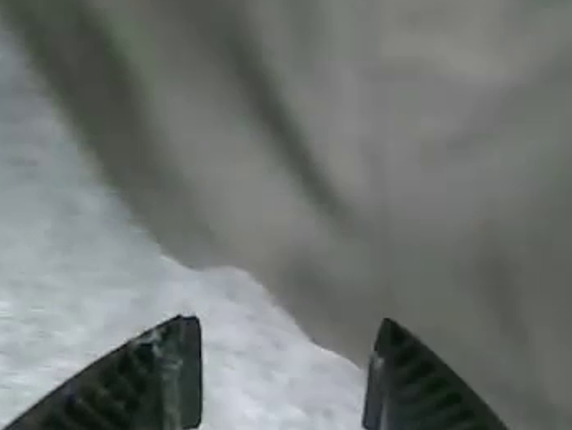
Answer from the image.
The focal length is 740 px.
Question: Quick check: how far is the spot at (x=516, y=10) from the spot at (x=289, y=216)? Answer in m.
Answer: approximately 0.070 m

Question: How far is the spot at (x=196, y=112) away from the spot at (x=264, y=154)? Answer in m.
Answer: approximately 0.019 m

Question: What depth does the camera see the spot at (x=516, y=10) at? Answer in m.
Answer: approximately 0.164 m

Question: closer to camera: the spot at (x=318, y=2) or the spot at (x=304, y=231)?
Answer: the spot at (x=318, y=2)

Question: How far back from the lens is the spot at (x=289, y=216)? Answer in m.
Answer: approximately 0.187 m

